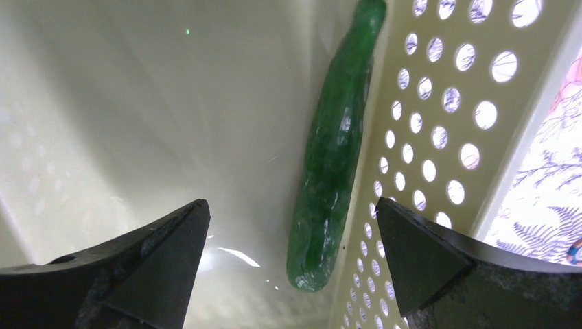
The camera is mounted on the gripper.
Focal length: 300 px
how far apart point (x=145, y=310) and point (x=461, y=308)
[mm] Number only. 87
what's the gap in depth from point (x=417, y=286) to point (x=289, y=185)
[mm] Number only. 75
Point (x=461, y=308) and point (x=388, y=217): which of them is farther from the lens? point (x=388, y=217)
Find out if point (x=395, y=111) is farther than 200 mm from the camera
(Y/N) N.
